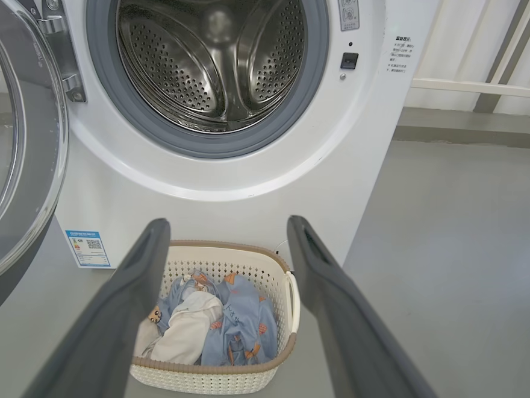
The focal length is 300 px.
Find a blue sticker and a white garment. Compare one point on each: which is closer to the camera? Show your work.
Blue sticker: at (85, 242), depth ≈ 57.6 cm
White garment: at (196, 314), depth ≈ 47.4 cm
Compare the depths: 47.4 < 57.6
Answer: white garment
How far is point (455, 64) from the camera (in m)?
1.247
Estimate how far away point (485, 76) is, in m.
1.293
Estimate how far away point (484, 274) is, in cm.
67.9
